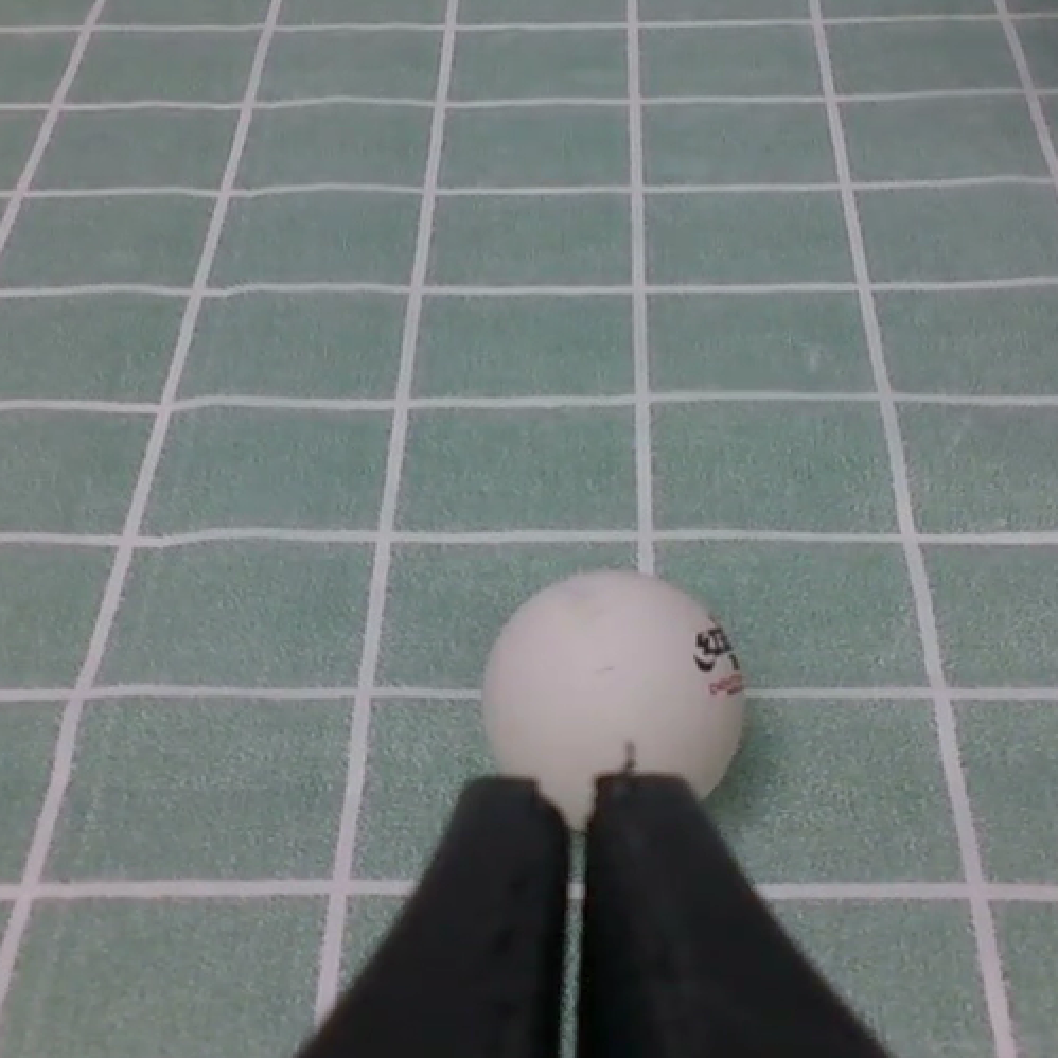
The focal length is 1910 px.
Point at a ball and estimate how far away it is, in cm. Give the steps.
Pixel: (613, 662)
Edge pixels: (486, 727), (737, 658)
Size in the image = sqrt((737 - 486)^2 + (727 - 658)^2) = 260 px
Real size ≈ 3.8 cm
Depth = focal length * real size / size in the image = 1910 * 3.8 / 260 = 27.9 cm
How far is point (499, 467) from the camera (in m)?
0.348
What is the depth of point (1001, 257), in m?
0.394
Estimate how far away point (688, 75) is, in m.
0.457
